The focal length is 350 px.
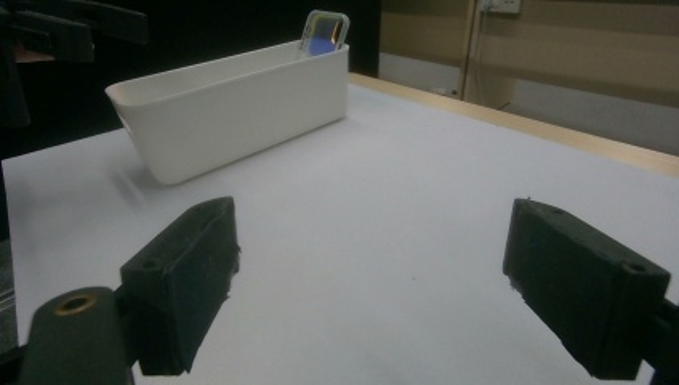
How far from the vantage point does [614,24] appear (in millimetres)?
1241

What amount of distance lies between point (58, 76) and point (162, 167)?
1.714ft

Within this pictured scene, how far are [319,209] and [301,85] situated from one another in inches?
6.75

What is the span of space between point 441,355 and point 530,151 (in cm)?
27.8

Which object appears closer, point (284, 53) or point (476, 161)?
point (476, 161)

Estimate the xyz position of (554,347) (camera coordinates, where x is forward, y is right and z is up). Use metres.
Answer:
(0.202, 0.126, -0.091)

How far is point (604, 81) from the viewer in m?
1.344

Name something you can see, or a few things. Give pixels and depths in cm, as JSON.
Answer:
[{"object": "bin", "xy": [241, 103], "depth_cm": 37.7}, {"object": "case", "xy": [324, 31], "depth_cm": 47.6}]

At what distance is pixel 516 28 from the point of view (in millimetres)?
1496

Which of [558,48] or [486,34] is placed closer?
[558,48]

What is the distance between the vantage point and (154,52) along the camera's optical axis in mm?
779

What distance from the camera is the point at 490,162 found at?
37.4 centimetres

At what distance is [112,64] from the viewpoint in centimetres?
73.0

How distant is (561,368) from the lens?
192mm

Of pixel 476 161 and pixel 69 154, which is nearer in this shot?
pixel 476 161

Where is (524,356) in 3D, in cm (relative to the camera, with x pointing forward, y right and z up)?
(19.8, 10.7, -9.5)

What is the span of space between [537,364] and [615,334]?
0.157 meters

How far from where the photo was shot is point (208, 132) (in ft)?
1.209
